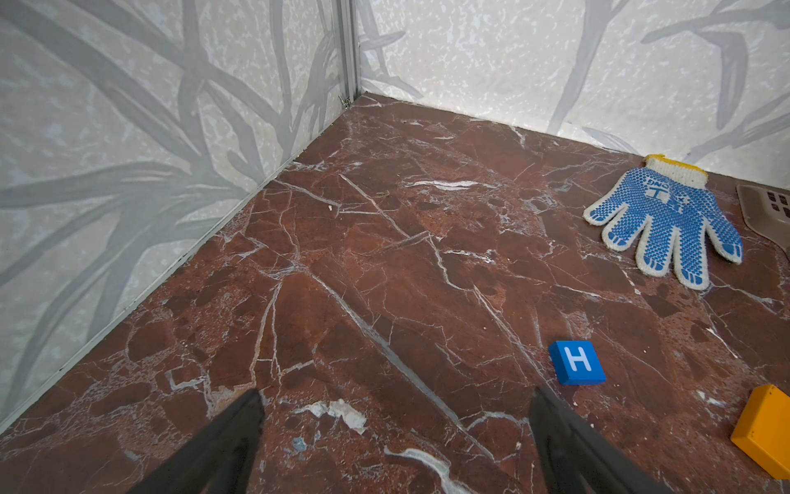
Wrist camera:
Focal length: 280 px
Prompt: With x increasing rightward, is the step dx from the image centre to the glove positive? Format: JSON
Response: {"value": "yes"}

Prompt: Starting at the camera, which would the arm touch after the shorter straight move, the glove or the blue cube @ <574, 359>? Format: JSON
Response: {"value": "the blue cube"}

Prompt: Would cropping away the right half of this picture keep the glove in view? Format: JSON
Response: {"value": "no"}

